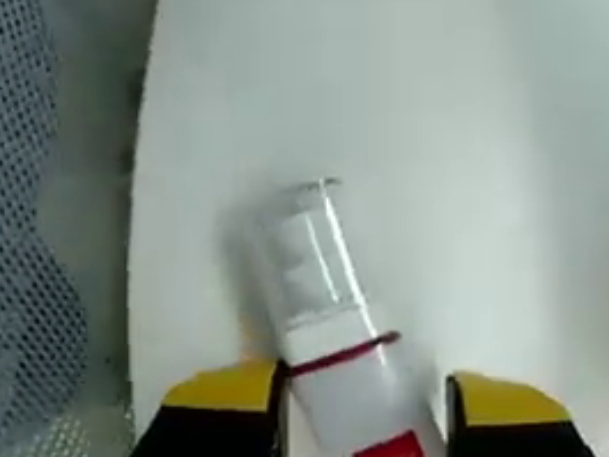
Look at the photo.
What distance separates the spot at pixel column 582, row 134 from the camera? 14.6 cm
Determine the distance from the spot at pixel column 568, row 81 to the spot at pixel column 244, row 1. 12.0 cm
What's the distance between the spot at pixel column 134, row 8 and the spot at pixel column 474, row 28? 12.5 cm
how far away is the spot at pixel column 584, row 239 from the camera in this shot 13.9 cm
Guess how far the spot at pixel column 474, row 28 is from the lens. 15.4 cm
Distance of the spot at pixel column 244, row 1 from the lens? 15.4 cm
